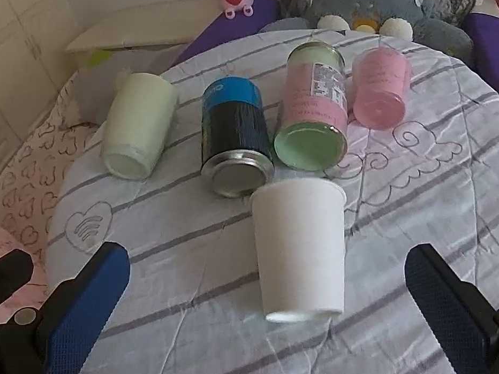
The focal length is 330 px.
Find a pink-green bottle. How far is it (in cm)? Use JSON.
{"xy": [315, 113], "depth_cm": 27.6}
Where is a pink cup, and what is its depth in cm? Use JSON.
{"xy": [380, 97], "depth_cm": 30.5}
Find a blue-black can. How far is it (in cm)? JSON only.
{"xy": [234, 137], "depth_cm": 27.7}
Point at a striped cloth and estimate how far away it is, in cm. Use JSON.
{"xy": [432, 215], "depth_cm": 25.0}
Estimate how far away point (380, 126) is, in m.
0.33
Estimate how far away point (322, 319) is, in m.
0.21
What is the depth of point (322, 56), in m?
0.33
